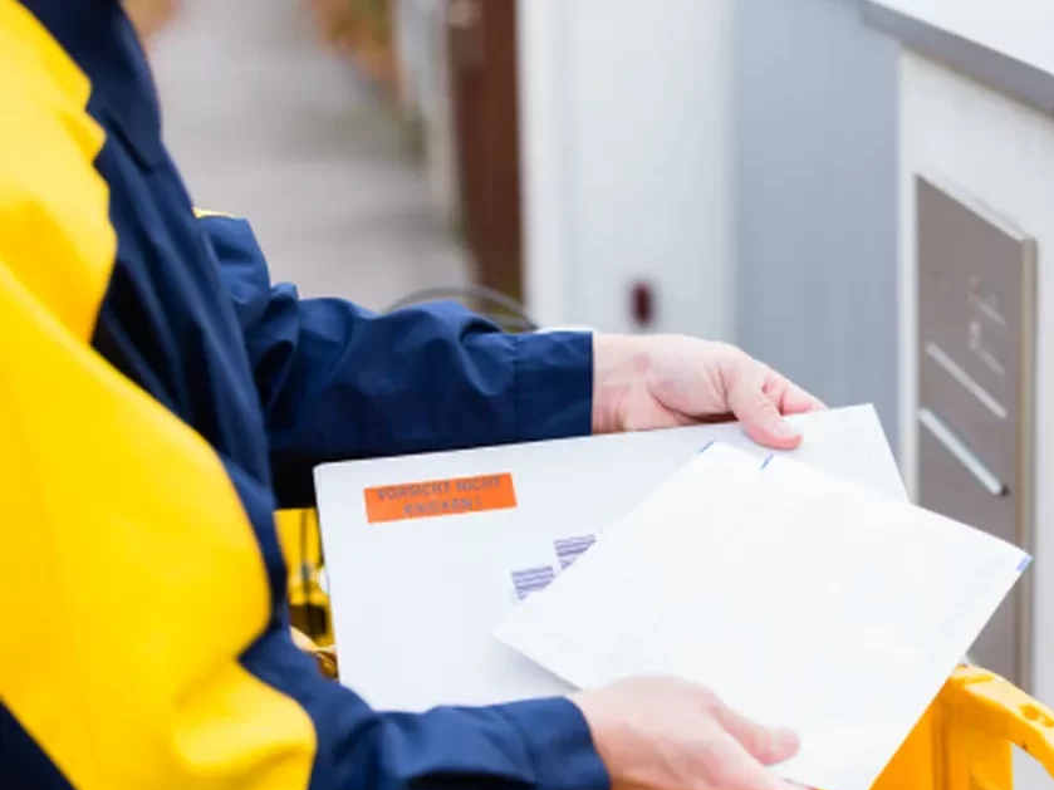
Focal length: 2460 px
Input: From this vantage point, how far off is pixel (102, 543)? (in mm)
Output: 1163 millimetres
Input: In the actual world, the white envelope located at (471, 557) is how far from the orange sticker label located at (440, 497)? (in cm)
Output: 5.7 centimetres
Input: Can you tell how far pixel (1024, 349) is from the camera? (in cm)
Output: 196.4 centimetres
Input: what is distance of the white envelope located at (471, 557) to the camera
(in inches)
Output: 56.9 inches
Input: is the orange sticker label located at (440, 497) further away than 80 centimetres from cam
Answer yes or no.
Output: yes
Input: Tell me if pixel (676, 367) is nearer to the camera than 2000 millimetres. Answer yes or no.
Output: yes
